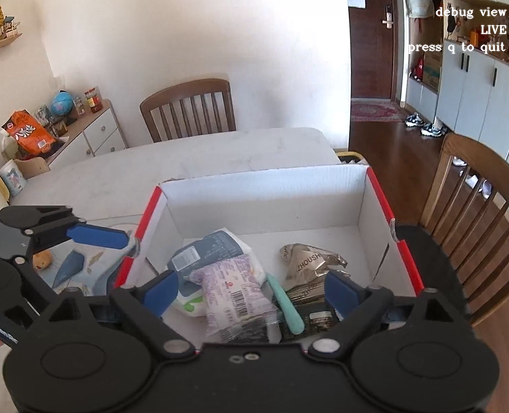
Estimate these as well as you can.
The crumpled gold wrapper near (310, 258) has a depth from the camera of 26.8cm.
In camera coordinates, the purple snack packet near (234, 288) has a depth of 23.8cm.
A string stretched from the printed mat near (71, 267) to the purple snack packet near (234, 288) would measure 34.7cm.
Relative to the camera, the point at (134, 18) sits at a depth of 86.6cm.
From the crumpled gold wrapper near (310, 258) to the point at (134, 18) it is 129.9cm.
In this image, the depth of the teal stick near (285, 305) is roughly 24.8cm.
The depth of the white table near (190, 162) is 56.1cm.
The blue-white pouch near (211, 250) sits 29.7cm from the camera.
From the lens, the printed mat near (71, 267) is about 37.1cm away.
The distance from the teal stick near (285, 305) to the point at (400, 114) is 275.9cm.
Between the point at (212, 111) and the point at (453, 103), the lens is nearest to the point at (212, 111).
